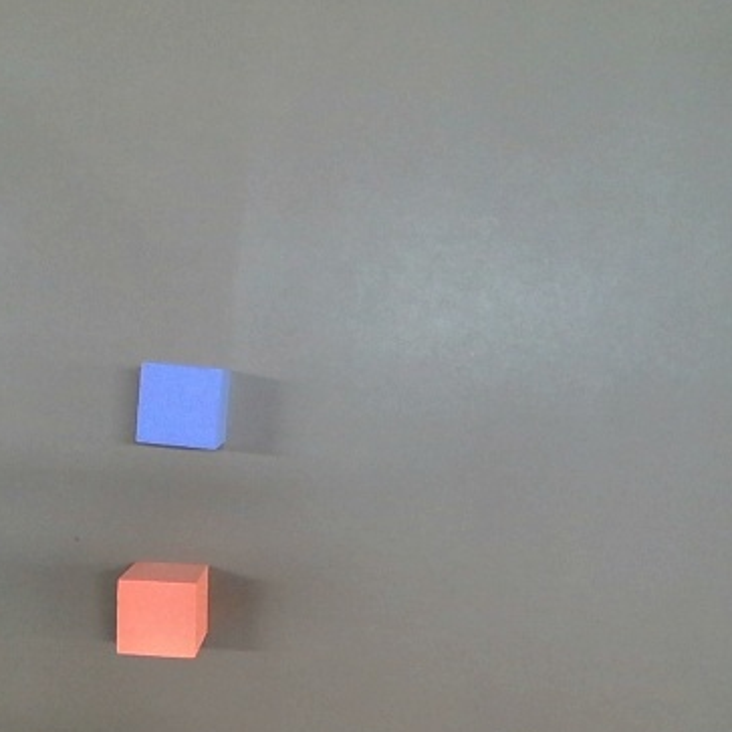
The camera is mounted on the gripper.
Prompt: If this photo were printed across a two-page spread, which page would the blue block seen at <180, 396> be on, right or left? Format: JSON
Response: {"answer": "left"}

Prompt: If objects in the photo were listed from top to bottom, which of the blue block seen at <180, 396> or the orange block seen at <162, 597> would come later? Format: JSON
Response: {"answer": "the orange block"}

